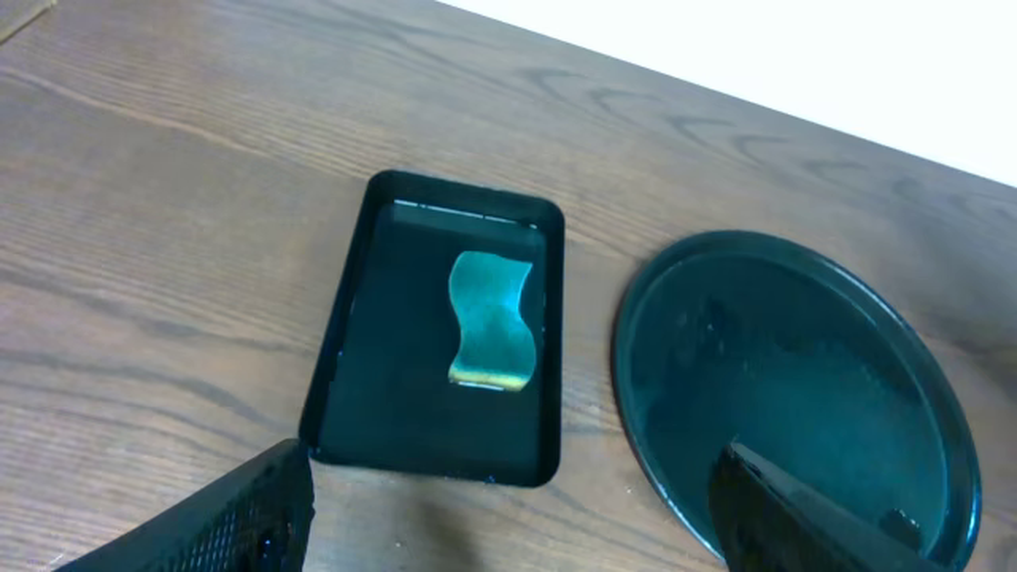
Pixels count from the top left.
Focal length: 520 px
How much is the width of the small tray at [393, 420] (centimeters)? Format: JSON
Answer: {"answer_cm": 19.2}
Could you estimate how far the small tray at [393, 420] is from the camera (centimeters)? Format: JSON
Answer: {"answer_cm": 40.6}
